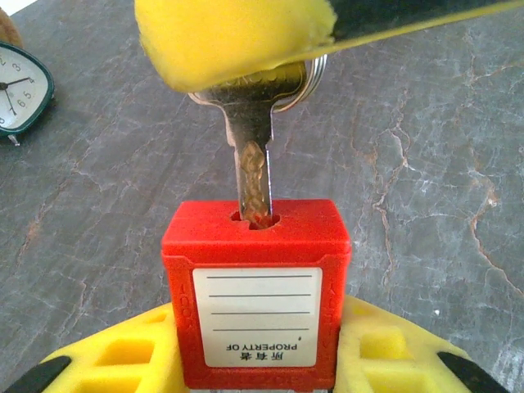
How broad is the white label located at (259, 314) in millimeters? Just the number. 26
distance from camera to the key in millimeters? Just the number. 63
